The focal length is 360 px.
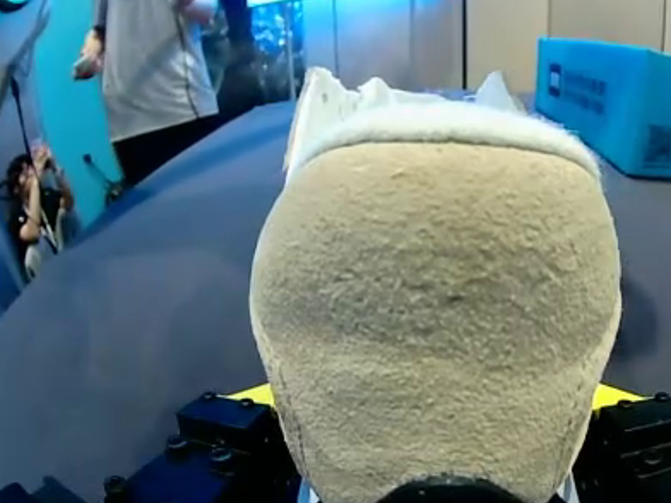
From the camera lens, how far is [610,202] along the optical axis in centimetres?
24.0

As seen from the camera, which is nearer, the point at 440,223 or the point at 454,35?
the point at 440,223

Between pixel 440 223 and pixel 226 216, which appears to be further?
pixel 226 216

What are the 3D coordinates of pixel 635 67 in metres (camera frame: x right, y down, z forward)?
(0.278, -0.188, 0.226)

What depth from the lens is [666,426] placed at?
4.5 cm

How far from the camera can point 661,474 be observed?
0.120 feet

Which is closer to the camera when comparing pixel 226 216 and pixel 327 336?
pixel 327 336

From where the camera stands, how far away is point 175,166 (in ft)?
1.715

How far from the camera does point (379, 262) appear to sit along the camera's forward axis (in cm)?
4.9

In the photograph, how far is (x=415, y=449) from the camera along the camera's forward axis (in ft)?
0.169

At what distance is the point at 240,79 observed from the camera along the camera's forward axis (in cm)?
194.3

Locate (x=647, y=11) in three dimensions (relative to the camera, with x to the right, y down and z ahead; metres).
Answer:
(1.777, -1.549, 1.207)

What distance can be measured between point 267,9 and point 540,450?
2.287 metres

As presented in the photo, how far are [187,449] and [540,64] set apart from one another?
693 millimetres

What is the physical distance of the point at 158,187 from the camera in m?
0.449

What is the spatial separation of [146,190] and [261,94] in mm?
1802

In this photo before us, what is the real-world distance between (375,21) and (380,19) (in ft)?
0.103

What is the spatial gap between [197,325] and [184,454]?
143 millimetres

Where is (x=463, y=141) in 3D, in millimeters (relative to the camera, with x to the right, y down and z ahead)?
(17, -16, 47)

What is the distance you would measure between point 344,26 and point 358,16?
0.103 meters

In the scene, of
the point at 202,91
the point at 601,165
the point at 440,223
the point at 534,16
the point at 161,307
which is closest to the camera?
the point at 440,223

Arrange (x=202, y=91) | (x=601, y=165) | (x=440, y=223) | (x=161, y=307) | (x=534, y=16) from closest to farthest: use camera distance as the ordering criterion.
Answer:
(x=440, y=223) → (x=161, y=307) → (x=601, y=165) → (x=202, y=91) → (x=534, y=16)

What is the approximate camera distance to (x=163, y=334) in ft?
0.656
